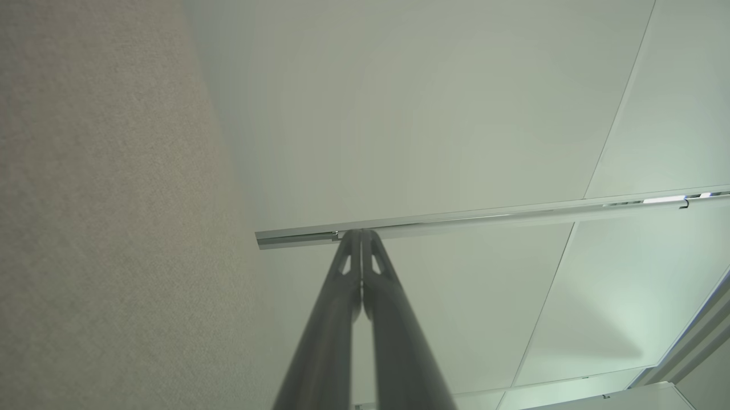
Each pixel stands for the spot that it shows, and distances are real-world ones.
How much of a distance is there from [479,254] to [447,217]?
17.9 cm

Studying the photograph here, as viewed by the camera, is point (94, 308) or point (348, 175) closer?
point (94, 308)

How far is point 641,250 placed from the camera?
868 mm

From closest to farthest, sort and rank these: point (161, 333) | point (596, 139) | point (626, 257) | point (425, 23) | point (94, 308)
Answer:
point (94, 308) < point (161, 333) < point (425, 23) < point (596, 139) < point (626, 257)

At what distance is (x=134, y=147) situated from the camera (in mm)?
189

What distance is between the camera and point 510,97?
2.104 ft

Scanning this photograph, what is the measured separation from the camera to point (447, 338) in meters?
1.028

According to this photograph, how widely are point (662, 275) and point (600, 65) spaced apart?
825mm

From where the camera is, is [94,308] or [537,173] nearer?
[94,308]

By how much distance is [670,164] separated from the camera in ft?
2.350

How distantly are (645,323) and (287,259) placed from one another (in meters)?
1.376

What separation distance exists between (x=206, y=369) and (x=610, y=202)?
38.63 inches

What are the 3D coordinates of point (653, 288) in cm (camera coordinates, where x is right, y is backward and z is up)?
(102.3, -95.7, -32.4)

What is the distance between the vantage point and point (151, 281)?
193mm

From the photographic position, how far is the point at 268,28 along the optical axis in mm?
551

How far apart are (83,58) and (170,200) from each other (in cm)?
10.8

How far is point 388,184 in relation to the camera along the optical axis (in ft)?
2.472

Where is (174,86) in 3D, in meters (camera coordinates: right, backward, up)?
(-0.169, -0.246, 0.099)

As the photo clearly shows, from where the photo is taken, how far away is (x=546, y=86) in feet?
2.068

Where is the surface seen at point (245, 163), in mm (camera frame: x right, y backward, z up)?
(-294, -695, 84)

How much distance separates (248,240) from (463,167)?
1.784 ft

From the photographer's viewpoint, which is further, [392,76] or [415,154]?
[415,154]

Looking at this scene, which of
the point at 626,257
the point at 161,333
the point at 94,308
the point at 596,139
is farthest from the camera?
the point at 626,257
